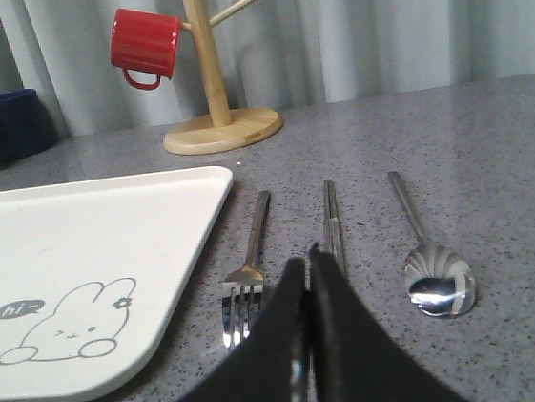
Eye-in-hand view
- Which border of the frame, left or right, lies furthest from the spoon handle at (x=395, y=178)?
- left
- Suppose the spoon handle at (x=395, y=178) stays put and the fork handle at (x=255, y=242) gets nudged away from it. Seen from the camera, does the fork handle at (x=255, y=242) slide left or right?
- left
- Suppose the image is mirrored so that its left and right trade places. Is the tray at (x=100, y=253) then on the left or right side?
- right
